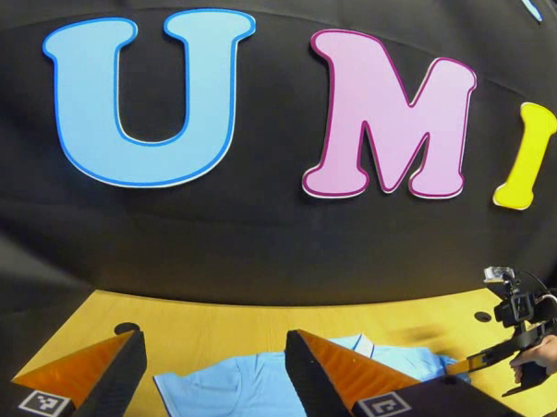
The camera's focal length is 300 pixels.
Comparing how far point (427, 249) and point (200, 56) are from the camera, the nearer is point (200, 56).
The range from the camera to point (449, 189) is fifty-two centimetres.
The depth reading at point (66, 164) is thirty-nine centimetres.
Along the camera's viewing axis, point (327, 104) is forty-two centimetres out.
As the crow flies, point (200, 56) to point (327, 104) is twenty centimetres.
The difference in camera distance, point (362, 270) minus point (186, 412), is twenty-eight centimetres.
